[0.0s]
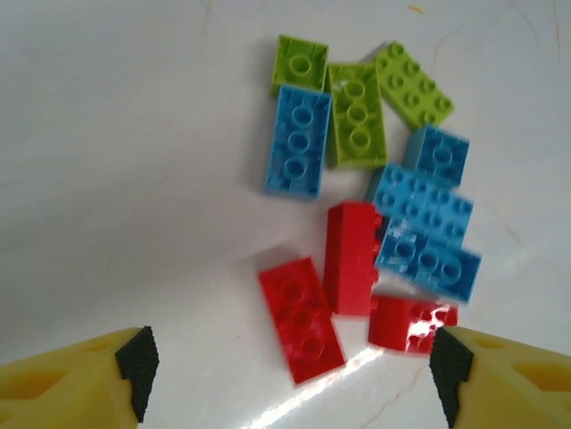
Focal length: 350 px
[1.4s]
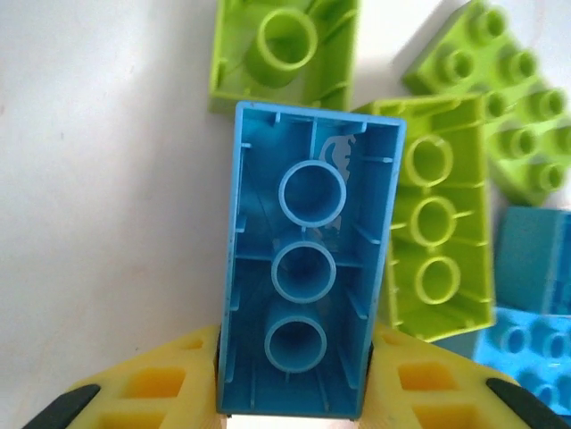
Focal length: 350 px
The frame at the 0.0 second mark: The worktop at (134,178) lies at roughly 20.7 cm from the camera.
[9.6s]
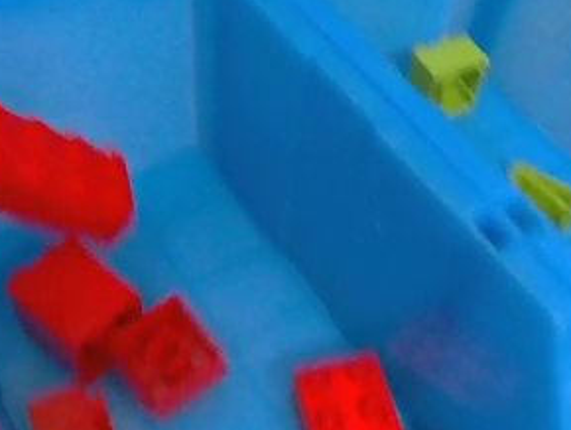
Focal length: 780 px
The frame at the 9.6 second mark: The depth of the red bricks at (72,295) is 28.3 cm.
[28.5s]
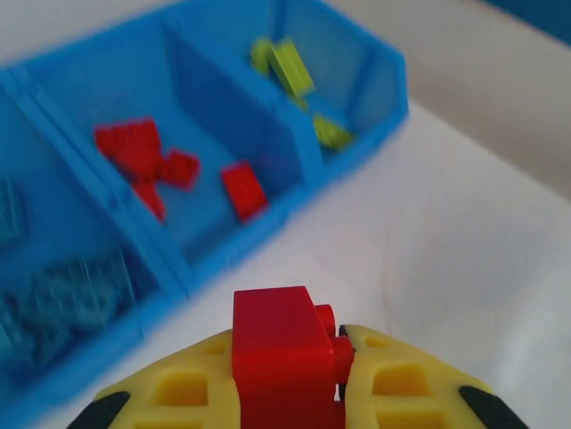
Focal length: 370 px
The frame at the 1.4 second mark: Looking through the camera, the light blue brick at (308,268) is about 6.9 cm away.
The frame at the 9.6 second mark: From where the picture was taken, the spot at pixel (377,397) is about 27.3 cm away.
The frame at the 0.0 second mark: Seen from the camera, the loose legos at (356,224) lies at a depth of 19.4 cm.
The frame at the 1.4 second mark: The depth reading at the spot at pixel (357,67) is 10.4 cm.
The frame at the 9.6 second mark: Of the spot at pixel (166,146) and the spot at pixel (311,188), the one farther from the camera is the spot at pixel (166,146).
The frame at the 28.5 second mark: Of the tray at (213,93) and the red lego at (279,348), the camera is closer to the red lego.
